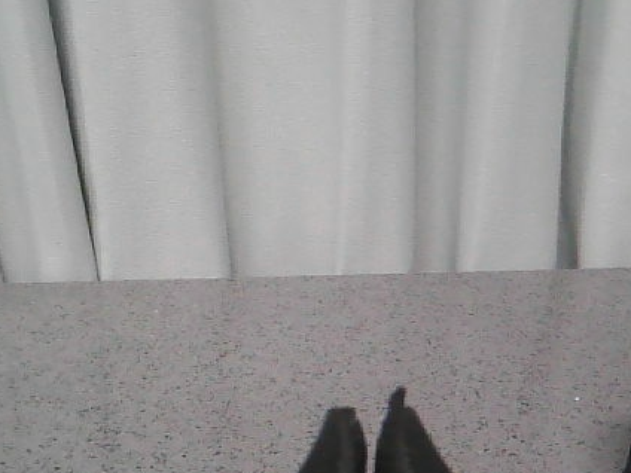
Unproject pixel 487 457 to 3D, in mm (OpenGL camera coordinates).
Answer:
(98, -126, -411)

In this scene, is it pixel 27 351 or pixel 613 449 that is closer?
pixel 613 449

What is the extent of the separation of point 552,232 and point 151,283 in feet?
1.162

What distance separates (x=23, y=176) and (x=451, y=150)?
13.40 inches

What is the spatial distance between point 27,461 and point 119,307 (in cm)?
18.1

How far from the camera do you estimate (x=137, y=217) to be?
60.2cm

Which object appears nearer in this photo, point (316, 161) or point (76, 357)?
point (76, 357)

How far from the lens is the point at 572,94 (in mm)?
630

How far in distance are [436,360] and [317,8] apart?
0.281 m

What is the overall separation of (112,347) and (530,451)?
0.291 metres

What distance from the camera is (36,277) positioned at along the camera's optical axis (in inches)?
24.37

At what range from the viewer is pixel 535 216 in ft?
2.096

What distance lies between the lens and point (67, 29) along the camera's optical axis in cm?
55.0

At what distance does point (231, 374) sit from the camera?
49.3 cm

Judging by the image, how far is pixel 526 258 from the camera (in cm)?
65.2

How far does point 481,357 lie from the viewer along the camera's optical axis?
1.677 feet

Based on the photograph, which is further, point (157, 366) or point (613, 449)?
point (157, 366)

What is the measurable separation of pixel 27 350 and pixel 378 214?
0.282 m

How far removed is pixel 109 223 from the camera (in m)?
0.601

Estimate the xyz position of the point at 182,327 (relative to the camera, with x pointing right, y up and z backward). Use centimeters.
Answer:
(-9.8, -6.8, -55.0)

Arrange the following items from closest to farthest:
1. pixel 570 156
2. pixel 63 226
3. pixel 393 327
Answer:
pixel 393 327, pixel 63 226, pixel 570 156

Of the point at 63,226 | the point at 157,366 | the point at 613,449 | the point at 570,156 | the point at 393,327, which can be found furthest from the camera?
the point at 570,156

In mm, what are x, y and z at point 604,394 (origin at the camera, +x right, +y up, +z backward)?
(190, -104, -469)
